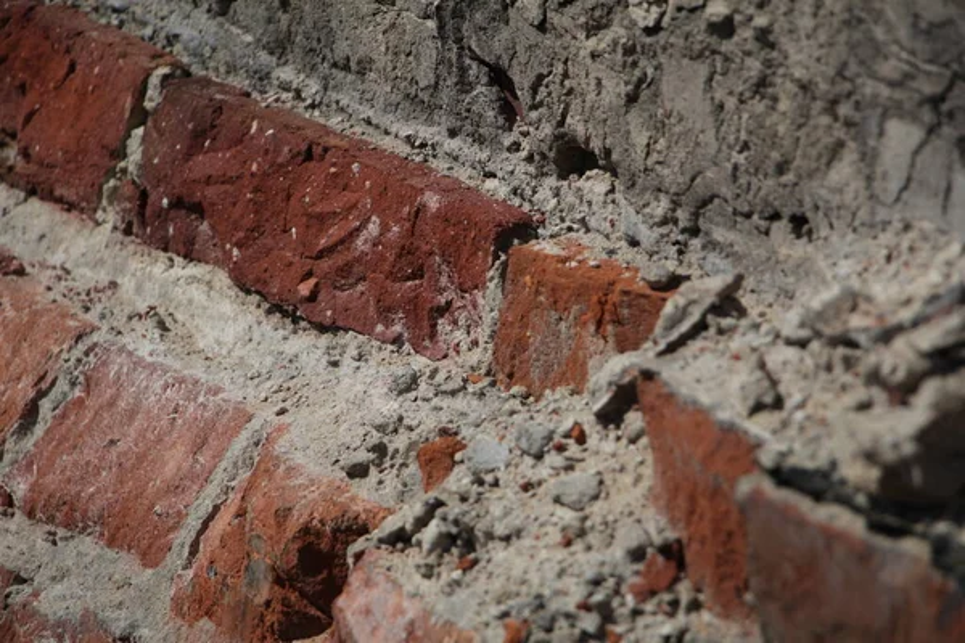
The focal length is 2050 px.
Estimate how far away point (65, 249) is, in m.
1.35
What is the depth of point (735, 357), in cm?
97.5
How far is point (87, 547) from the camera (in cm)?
120.8
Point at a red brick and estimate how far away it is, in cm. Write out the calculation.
Position in the image: (317, 217)
Edge pixels: (147, 143), (481, 288)
Size in the image = √((481 - 147)² + (288 - 143)²) = 364 px
Real size ≈ 21.5 cm
Distance = focal length · real size / size in the image = 2050 · 21.5 / 364 = 121.1 cm
